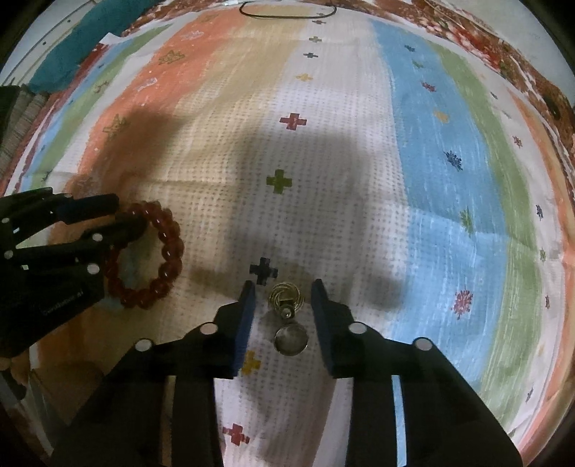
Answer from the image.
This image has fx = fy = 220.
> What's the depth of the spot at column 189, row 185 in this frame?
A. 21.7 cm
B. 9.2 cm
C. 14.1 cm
C
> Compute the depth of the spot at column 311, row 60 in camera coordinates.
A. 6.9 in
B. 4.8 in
A
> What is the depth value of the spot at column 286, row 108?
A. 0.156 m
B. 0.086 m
A
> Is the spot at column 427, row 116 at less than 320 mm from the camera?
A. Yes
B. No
A
